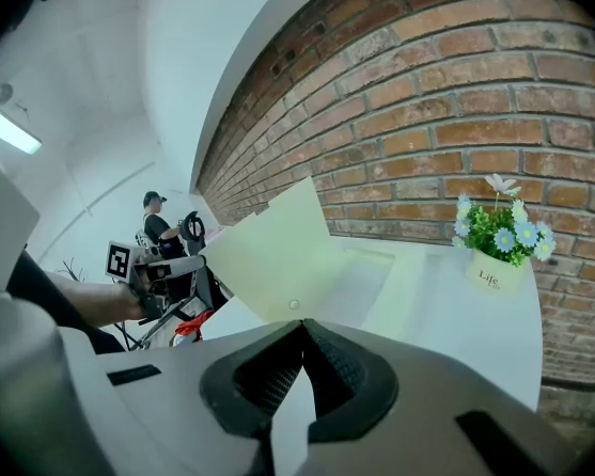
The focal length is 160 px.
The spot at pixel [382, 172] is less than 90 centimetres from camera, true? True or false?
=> True
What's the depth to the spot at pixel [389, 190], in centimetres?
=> 39.6
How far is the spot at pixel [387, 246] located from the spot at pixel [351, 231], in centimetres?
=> 15.2
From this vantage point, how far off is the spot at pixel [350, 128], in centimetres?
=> 37.0
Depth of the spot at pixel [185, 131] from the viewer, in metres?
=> 0.771
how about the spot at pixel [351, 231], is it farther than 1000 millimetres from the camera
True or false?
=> False
